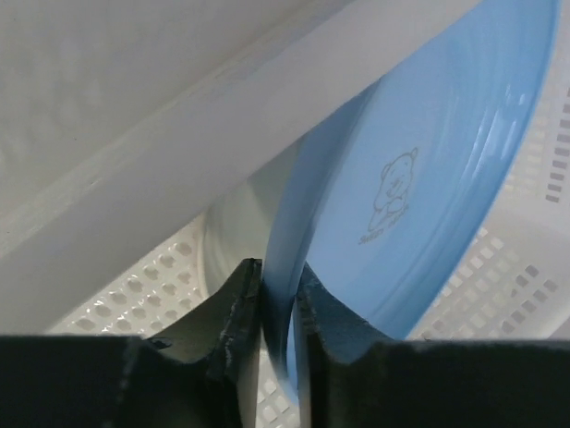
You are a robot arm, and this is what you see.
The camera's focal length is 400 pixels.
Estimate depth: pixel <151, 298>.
205 mm
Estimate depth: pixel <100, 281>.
100 mm
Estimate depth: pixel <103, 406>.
29 mm
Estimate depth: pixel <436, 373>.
30 mm
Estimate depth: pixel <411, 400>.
29 mm
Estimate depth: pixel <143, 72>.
149 mm
